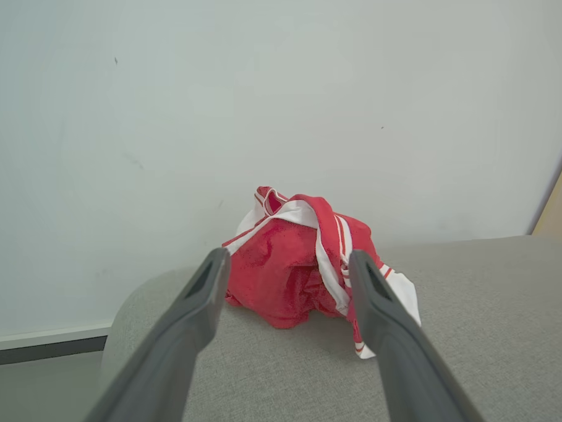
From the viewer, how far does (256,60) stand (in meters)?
0.579

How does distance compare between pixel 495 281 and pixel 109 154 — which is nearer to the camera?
pixel 495 281

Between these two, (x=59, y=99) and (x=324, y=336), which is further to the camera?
(x=59, y=99)

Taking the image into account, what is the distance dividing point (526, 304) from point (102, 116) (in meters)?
0.680

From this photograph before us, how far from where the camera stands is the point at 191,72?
55.1 cm

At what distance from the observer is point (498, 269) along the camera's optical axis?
423 mm

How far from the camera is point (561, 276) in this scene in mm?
406

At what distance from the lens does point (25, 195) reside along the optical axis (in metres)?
0.525

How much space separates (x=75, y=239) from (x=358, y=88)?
0.644 meters

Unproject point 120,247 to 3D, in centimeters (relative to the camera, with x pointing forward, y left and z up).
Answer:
(61.4, 32.4, -7.4)

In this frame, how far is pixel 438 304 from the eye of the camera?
0.338m

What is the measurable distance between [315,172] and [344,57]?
240 millimetres

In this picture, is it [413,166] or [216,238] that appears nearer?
[216,238]

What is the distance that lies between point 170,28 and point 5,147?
0.327m

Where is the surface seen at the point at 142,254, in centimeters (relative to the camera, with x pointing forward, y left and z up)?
(63.5, 28.9, -9.0)

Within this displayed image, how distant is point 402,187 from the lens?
0.810 metres

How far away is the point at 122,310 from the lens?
0.380 meters
